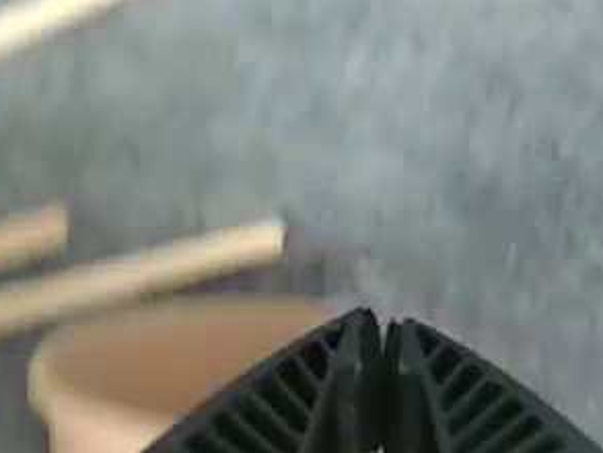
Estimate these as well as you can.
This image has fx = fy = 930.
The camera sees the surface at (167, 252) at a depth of 18.5cm.
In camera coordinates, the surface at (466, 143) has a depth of 19.2cm.
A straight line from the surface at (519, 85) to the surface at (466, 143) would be 1.7cm long.
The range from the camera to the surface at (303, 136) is 18.7cm.
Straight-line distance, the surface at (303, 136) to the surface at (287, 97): 0.8cm.
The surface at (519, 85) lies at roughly 19.3cm from the camera.
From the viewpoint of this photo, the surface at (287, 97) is 18.6cm away.
